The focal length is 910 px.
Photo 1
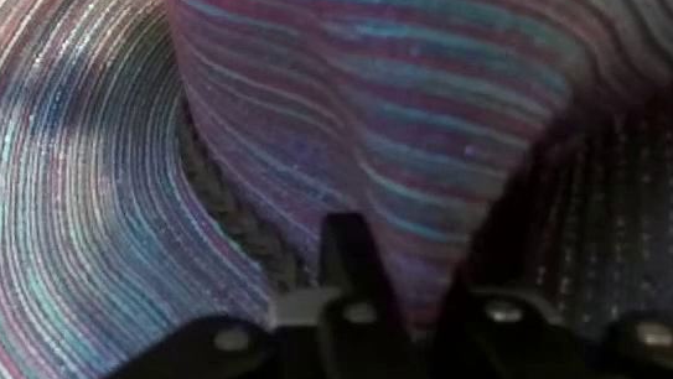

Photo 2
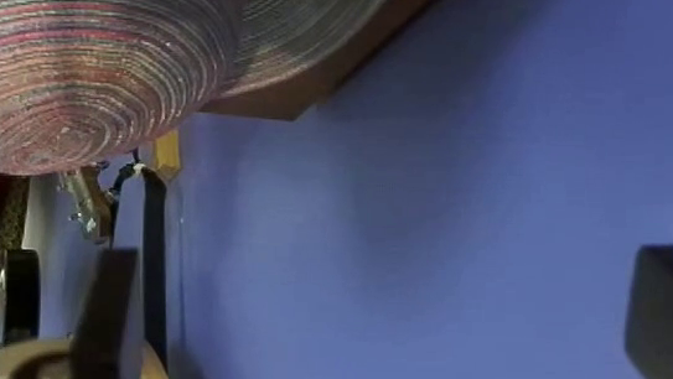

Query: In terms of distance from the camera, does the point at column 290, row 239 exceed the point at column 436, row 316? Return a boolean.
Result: true
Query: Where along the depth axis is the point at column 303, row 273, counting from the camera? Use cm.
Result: 76.7
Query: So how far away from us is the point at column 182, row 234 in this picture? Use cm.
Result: 104.4
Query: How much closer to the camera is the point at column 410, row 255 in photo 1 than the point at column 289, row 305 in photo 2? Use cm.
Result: 63.9
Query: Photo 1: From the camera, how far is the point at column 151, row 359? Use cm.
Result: 11.4
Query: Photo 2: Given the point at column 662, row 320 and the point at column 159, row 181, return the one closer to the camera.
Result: point at column 662, row 320
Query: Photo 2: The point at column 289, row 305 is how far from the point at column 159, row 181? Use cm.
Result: 34.4
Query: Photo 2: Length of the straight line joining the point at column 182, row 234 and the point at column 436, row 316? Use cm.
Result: 50.9
